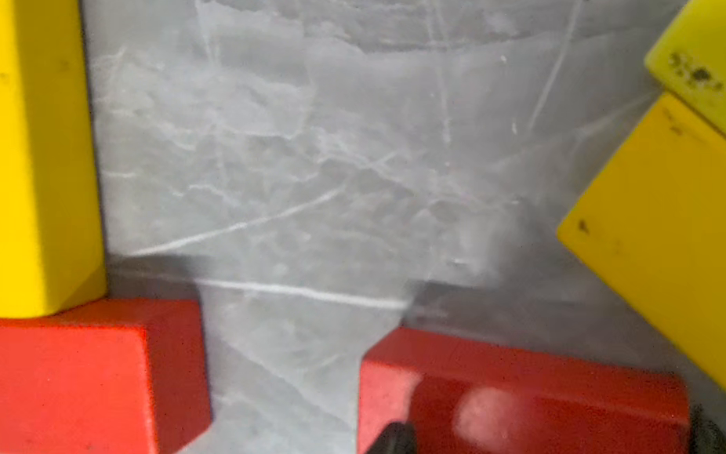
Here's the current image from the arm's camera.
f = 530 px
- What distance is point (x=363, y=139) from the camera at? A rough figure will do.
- Estimated at 5in.
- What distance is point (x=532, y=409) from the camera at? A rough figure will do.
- Estimated at 4in.
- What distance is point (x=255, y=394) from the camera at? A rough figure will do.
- Estimated at 5in.
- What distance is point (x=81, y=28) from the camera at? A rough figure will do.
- Estimated at 6in.
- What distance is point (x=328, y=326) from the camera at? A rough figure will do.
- Estimated at 5in.
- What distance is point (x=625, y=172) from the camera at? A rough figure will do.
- Estimated at 3in.
